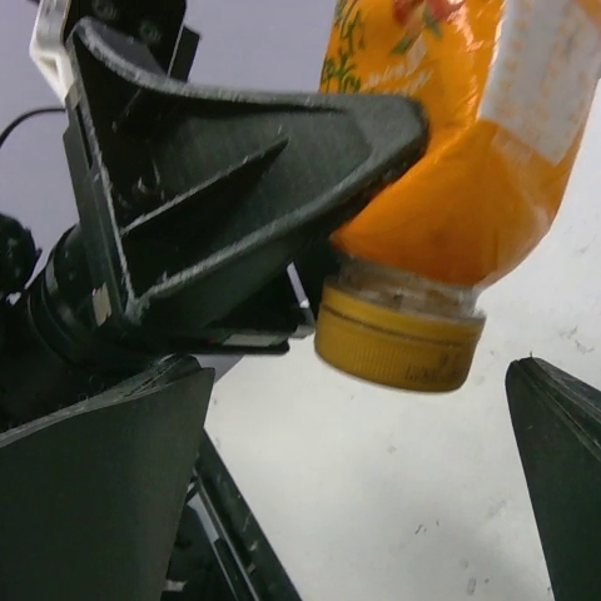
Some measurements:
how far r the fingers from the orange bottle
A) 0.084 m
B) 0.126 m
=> A
